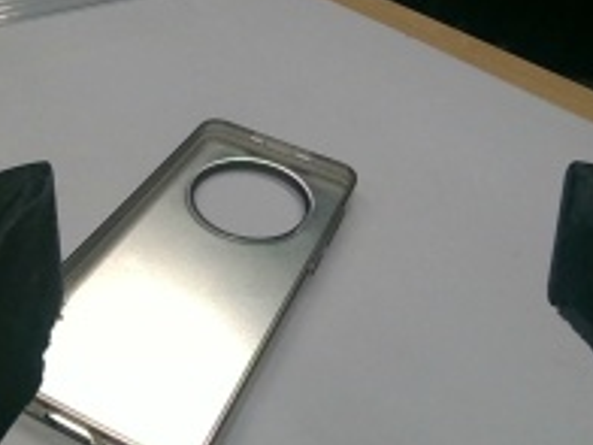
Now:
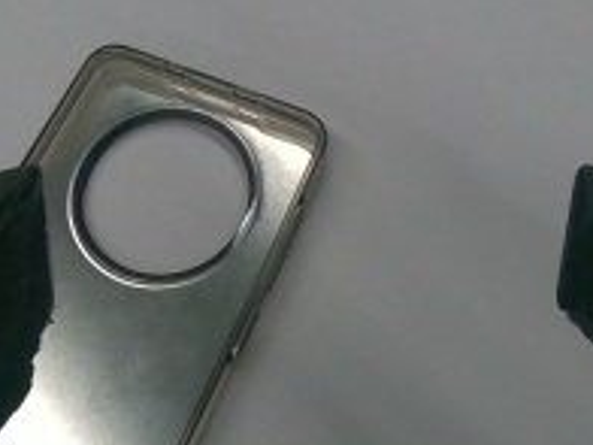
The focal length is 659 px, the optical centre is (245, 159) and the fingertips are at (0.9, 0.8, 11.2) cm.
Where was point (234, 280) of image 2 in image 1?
[298, 247]
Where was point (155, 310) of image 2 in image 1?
[247, 254]
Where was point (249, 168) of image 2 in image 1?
[304, 195]
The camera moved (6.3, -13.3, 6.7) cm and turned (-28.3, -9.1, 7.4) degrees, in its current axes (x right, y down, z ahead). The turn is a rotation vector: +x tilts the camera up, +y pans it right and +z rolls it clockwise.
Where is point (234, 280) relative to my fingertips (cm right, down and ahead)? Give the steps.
Same point in image 1: (298, 247)
Lens distortion: small
With the camera's turn undone = (298, 247) rotated by (28.3, 9.1, -7.4) degrees = (404, -108)
Parallax in y = -108 - 280 = -388 px
Pixels from centre = -108 - 159 = -267 px
Depth = (focal length * move down - pixels from centre * move ahead) / parallax = (659 * (-13.3) - (-267) * 6.7) / (-388) = (-8764.7 - (-1788.9)) / (-388) = -6975.8 / (-388) = 18.0 cm
Right of the camera = (x - centre x) * depth / focal length = (234 - 245) * 18.0 / 659 = -0.3 cm
Down from the camera = (y - centre y) * depth / focal length = (280 - 159) * 18.0 / 659 = 3.3 cm
From the fingertips = (right, down, depth) - fingertips = (-0.3, 3.3, 18.0) - (0.9, 0.8, 11.2) = (-1.2, 2.5, 6.8) cm
Between the fingers? no
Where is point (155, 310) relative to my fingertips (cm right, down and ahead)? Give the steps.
Same point in image 1: (247, 254)
Lens distortion: small
With the camera's turn undone = (247, 254) rotated by (28.3, 9.1, -7.4) degrees = (348, -91)
Parallax in y = -91 - 310 = -401 px
Pixels from centre = -91 - 159 = -250 px
Depth = (focal length * move down - pixels from centre * move ahead) / parallax = (659 * (-13.3) - (-250) * 6.7) / (-401) = (-8764.7 - (-1675)) / (-401) = -7089.7 / (-401) = 17.7 cm
Right of the camera = (x - centre x) * depth / focal length = (155 - 245) * 17.7 / 659 = -2.4 cm
Down from the camera = (y - centre y) * depth / focal length = (310 - 159) * 17.7 / 659 = 4.1 cm
From the fingertips = (right, down, depth) - fingertips = (-2.4, 4.1, 17.7) - (0.9, 0.8, 11.2) = (-3.3, 3.3, 6.5) cm
Between the fingers? no
